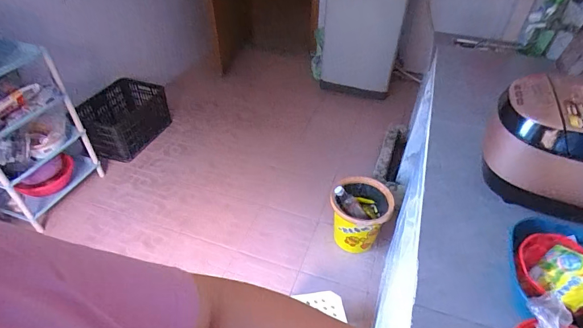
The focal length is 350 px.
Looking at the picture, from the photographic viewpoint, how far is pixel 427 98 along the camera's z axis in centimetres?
136.5

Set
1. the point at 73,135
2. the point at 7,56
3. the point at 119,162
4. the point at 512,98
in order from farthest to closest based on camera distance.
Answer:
the point at 119,162 > the point at 73,135 > the point at 7,56 > the point at 512,98

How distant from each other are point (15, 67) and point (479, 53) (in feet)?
6.052

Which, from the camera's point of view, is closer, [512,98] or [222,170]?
[512,98]

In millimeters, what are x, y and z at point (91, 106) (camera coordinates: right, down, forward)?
(-1043, -298, 1819)

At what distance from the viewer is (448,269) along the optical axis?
65.3cm

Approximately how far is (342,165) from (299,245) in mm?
528

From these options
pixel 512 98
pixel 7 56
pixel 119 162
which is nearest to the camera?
pixel 512 98

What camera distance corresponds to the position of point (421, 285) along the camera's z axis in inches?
24.50

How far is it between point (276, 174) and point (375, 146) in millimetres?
550

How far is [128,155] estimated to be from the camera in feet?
5.871

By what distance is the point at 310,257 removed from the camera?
1.492 metres

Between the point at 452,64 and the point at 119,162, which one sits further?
the point at 119,162

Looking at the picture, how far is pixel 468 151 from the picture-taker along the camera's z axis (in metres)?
0.844

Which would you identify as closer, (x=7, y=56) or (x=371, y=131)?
(x=7, y=56)

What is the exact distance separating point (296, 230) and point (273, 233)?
0.336ft

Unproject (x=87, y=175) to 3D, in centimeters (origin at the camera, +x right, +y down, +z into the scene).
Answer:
(-98.0, 5.3, 167.5)

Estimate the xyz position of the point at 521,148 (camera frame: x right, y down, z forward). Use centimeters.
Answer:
(43.4, -3.0, 65.9)

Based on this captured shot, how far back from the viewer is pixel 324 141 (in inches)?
79.15

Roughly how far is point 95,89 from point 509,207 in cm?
191.8

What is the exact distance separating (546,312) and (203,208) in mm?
1383

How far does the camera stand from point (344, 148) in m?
1.944

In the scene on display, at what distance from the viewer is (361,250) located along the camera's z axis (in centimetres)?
148.4
